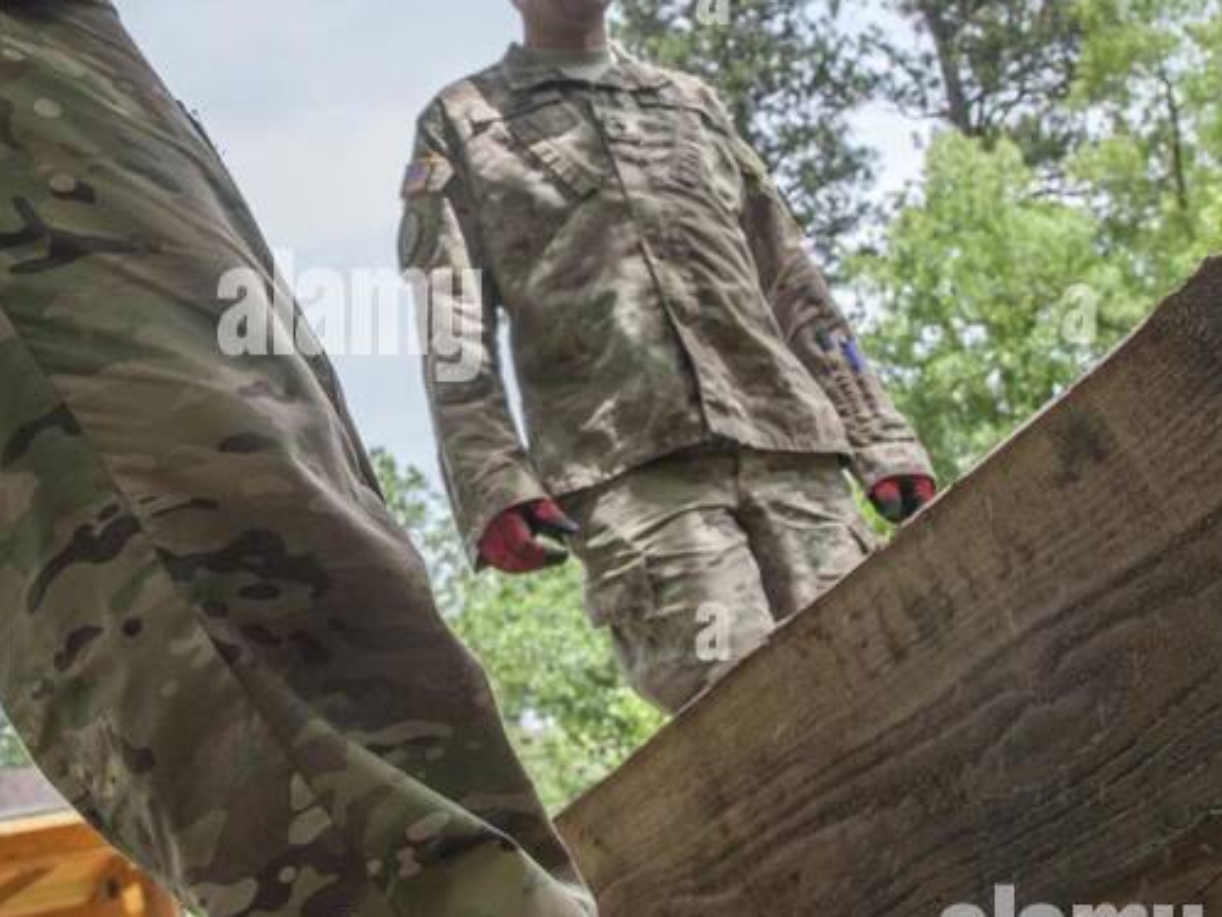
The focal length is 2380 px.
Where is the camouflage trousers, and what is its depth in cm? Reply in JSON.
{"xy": [712, 558], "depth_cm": 284.9}
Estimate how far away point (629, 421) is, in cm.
293.1
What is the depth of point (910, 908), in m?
1.37
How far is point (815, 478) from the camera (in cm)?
303.3
